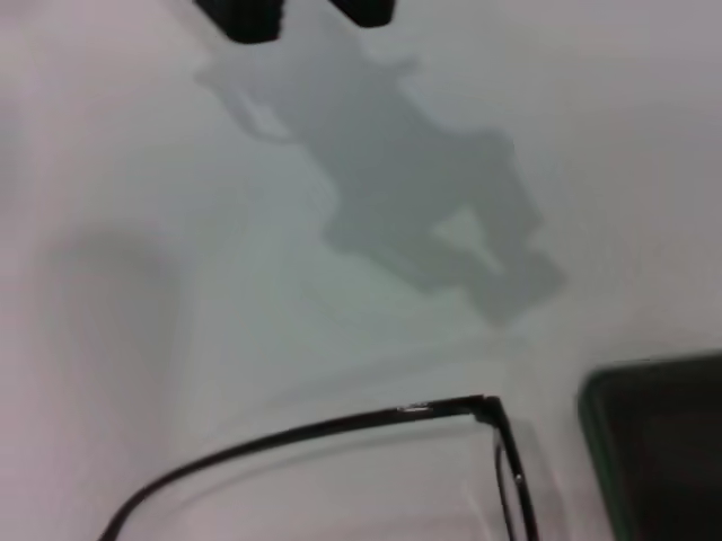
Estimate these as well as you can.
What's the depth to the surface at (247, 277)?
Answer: 26.4 cm
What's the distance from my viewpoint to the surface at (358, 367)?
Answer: 24.6 cm
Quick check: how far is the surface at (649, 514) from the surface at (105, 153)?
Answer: 24.7 cm
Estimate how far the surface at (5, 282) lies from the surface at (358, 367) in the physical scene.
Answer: 14.1 cm
